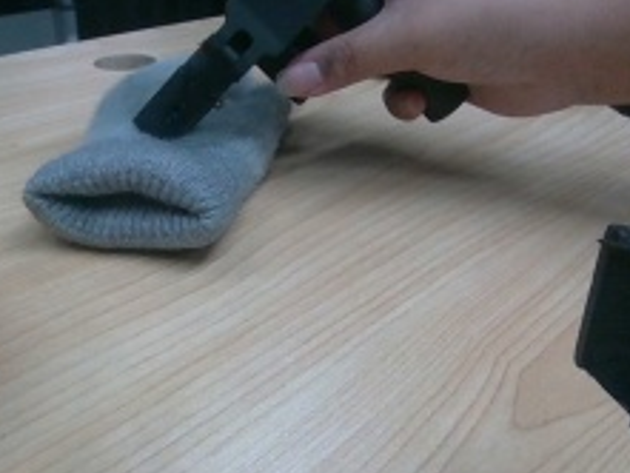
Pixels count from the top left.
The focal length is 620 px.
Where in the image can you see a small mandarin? I can't answer that: there isn't a small mandarin in the photo.
Quick one: depth of the spot at pixel column 198, row 104? Use inches. ~10.5 inches
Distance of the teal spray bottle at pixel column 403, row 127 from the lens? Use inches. I can't answer that: there isn't a teal spray bottle in the photo.
Give a pixel on a grey mitten, and its distance along the optical axis in inches. column 166, row 172, 8.8 inches
